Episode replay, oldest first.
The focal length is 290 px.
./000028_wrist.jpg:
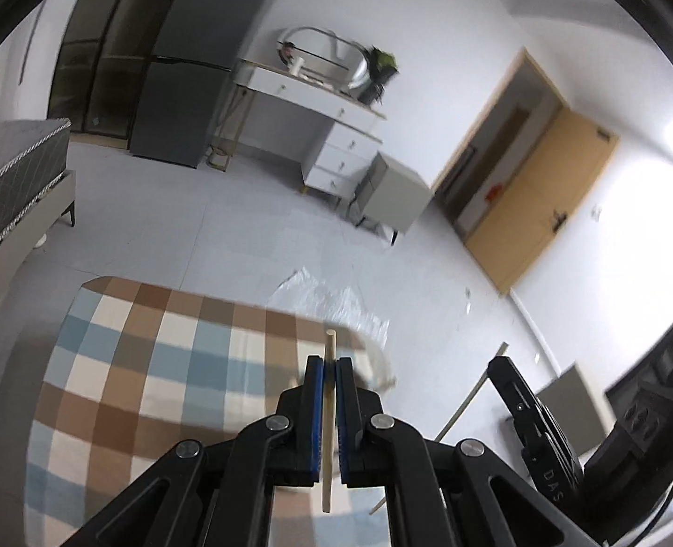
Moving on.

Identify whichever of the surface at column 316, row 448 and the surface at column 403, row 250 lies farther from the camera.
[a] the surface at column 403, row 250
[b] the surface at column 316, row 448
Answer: [a]
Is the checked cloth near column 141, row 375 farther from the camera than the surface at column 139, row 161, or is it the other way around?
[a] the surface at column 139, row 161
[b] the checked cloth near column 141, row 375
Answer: [a]
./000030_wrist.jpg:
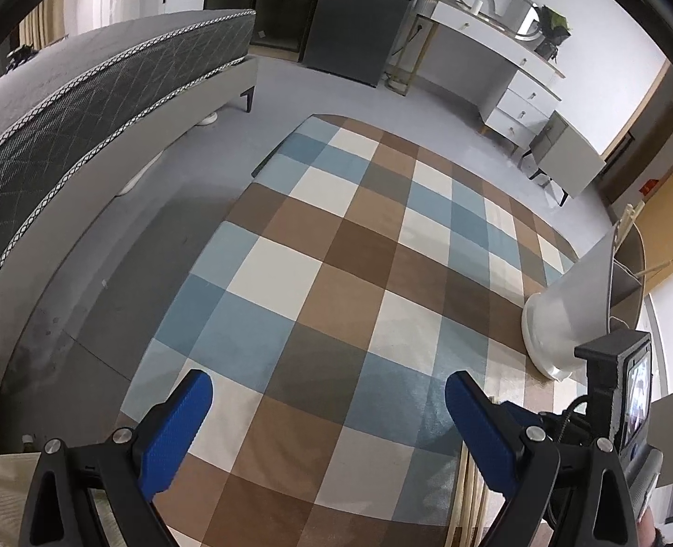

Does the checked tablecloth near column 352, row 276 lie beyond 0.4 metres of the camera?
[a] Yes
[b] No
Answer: [b]
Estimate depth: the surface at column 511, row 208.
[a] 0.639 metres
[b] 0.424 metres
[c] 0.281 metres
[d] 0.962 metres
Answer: [b]
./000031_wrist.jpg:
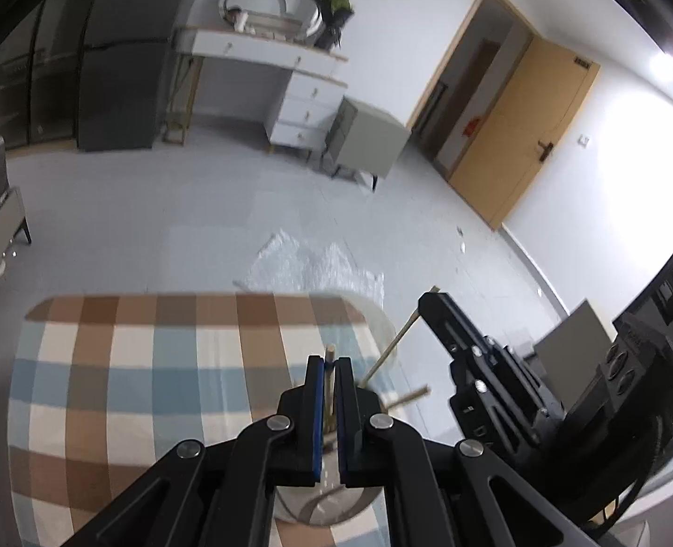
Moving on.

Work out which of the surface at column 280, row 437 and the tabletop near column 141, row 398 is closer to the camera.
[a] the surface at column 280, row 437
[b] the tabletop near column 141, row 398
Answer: [a]
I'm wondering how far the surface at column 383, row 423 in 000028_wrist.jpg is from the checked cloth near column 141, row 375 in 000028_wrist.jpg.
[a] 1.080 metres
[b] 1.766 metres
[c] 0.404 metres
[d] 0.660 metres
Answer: [c]
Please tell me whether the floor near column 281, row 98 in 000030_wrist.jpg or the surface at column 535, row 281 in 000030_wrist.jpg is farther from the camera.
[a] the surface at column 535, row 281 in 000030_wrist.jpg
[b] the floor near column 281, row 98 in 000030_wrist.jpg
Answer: [b]
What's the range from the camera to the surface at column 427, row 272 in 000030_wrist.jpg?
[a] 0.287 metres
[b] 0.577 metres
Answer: [a]
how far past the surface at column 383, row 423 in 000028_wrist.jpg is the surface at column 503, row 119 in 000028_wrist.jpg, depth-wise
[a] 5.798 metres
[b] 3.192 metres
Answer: [b]
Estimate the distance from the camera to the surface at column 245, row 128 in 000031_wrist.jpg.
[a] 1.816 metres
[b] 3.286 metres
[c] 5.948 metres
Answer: [a]
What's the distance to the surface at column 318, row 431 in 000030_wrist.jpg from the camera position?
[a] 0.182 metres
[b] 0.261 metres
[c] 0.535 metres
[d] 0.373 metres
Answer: [a]
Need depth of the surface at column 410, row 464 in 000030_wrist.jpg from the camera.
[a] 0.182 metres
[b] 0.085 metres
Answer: [a]
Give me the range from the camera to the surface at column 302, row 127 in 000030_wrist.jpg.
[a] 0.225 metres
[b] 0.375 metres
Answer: [b]
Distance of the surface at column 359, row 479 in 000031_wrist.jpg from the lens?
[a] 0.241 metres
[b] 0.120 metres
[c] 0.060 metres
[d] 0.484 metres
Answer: [c]
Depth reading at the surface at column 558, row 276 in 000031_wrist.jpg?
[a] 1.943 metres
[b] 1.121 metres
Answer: [a]
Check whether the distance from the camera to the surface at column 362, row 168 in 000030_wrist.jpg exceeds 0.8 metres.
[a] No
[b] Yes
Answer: [a]
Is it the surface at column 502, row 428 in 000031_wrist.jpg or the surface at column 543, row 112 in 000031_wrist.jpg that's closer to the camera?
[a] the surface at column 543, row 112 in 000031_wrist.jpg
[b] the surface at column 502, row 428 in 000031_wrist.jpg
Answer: [b]
